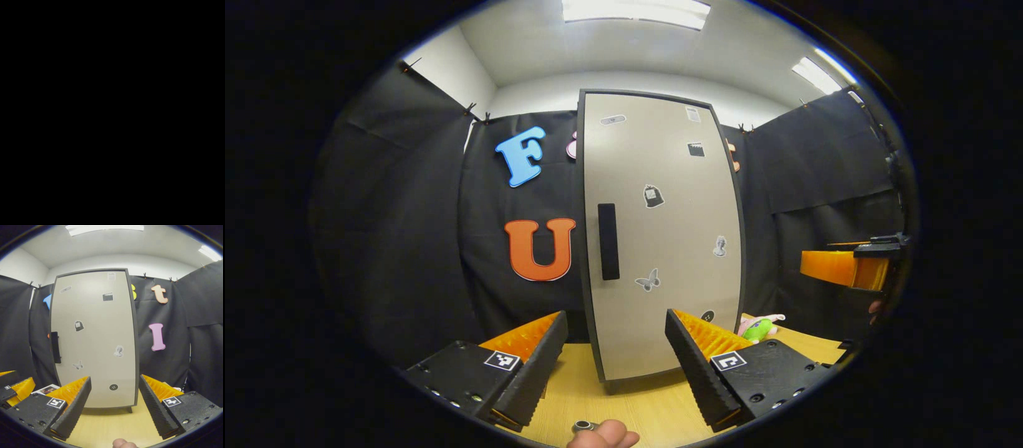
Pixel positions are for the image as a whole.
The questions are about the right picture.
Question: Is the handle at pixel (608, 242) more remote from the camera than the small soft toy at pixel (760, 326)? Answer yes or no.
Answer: no

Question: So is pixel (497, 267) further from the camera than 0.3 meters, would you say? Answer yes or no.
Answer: yes

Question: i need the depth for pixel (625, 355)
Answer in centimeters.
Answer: 33.8 centimeters

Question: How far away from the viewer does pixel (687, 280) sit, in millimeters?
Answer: 372 millimeters

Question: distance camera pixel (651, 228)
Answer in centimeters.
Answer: 36.7 centimeters

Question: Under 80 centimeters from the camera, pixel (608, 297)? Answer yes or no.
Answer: yes

